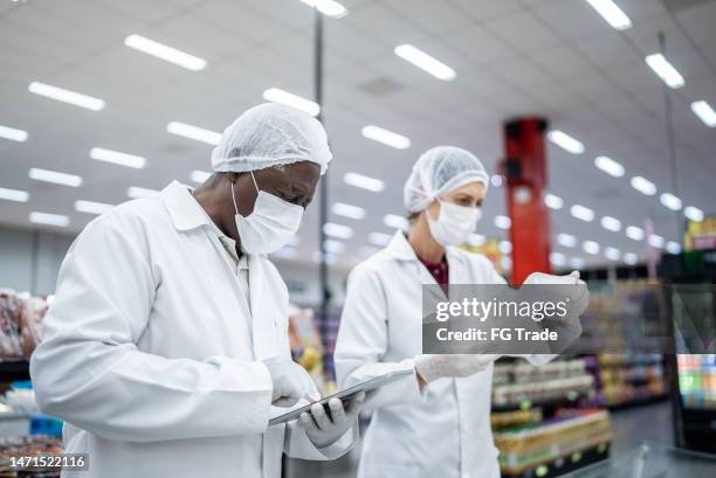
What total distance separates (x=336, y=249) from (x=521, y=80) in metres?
14.2

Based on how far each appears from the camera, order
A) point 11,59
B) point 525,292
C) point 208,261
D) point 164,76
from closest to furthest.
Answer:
point 525,292 → point 208,261 → point 11,59 → point 164,76

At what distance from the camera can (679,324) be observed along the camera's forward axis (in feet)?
3.85

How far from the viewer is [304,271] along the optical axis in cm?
2398

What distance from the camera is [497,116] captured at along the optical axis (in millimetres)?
8438

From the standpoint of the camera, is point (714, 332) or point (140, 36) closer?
point (714, 332)

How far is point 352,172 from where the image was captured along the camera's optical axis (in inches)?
441

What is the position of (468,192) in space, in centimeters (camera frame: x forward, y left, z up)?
(200, -38, 16)

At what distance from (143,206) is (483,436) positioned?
128 centimetres

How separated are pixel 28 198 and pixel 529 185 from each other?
685cm

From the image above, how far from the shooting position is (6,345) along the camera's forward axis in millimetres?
2096

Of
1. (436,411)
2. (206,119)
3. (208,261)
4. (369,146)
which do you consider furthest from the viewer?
(369,146)

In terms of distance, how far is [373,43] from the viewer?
6.23 meters

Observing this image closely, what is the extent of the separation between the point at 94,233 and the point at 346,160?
30.8 ft

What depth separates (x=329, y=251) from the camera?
21438 mm

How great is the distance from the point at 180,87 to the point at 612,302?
22.0 feet

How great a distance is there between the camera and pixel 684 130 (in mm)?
8602

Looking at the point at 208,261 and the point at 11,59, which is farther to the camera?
the point at 11,59

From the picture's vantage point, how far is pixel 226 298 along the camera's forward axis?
134 centimetres

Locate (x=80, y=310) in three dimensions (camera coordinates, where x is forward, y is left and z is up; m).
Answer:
(1.10, 0.52, -0.13)

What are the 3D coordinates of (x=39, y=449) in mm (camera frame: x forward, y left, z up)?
(2283, 1240, -819)

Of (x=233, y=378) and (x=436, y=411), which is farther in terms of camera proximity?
(x=436, y=411)

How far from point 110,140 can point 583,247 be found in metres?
17.1
